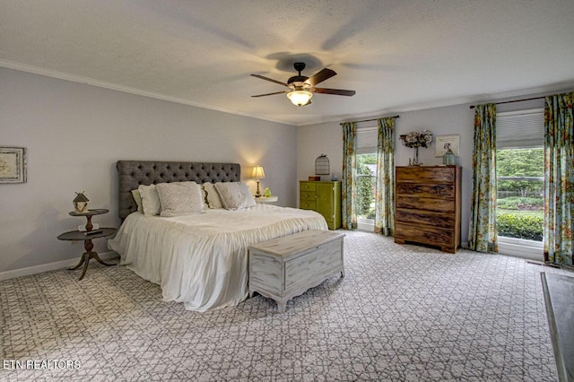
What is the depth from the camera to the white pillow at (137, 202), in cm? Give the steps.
Opposite edges: (134, 189), (142, 214)
Actual span across the line of sight ≈ 37.1 cm
Apparent span = √((142 - 134)² + (214 - 189)²) = 26 px
Focal length ≈ 280 px
Distance from the camera = focal length × actual span / apparent span = 280 × 37.1 / 26 = 399.5 cm
